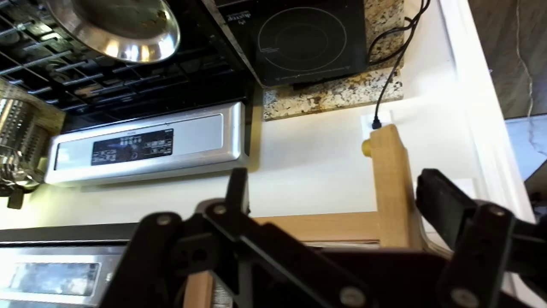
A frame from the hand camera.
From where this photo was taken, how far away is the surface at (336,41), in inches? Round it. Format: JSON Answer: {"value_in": 29}
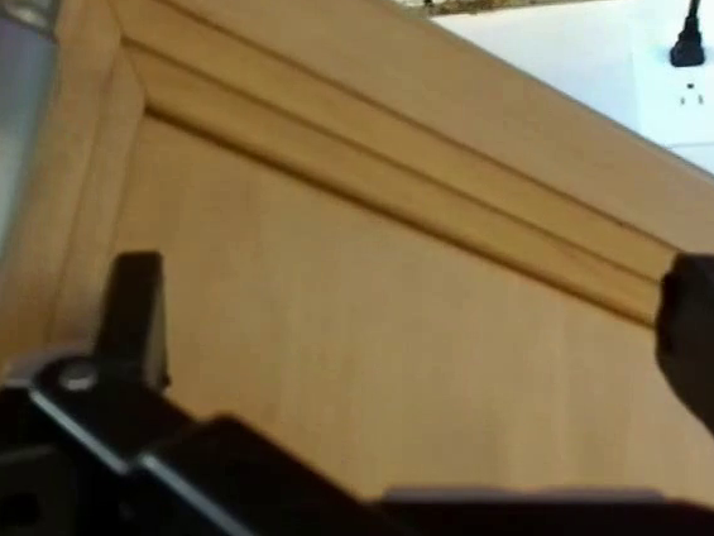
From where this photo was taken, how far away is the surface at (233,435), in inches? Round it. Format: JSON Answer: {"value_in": 4}
